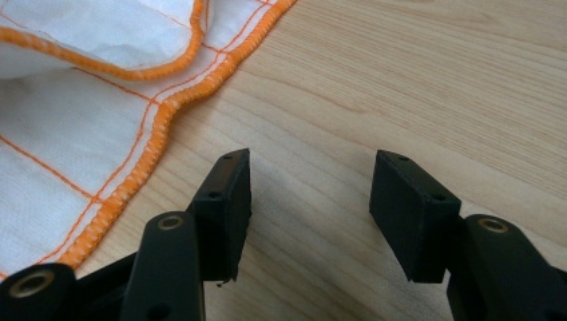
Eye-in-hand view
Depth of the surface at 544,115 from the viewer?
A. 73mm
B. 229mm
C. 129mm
C
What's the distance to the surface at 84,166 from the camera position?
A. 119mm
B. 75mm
A
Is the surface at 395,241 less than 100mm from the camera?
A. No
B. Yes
B
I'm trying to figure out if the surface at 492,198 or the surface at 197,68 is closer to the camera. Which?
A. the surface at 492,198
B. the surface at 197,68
A
